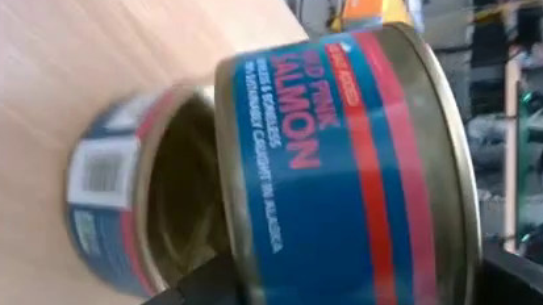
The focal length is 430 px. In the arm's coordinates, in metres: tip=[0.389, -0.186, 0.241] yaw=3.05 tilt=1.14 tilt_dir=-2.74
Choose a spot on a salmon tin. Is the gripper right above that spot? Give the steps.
Salmon tin: pixel (346, 188)
Where the gripper would land: (218, 241)
Error right in the picture ≈ -0.031 m (as if seen from straight overhead; perspective puts the point's pixel right of the landing spot)
Error up in the picture ≈ 0.013 m
Picture right, in the arm's axes = (cos(yaw), sin(yaw)) = (cos(3.05), sin(3.05)) = (-0.996, 0.091)
Picture up, in the arm's axes = (-sin(yaw), cos(yaw)) = (-0.091, -0.996)
Move = error right * picture right + error up * picture up = -0.031 * (-0.996, 0.091) + 0.013 * (-0.091, -0.996) = (0.030, -0.016) m
Goal = tip + move = (0.389, -0.186) + (0.030, -0.016) = (0.419, -0.202) m
Distance to move = sqrt(0.030^2 + (-0.016)^2) = 0.034 m
Lined up (within 0.02 m)? 0.034 >= 0.02, so no
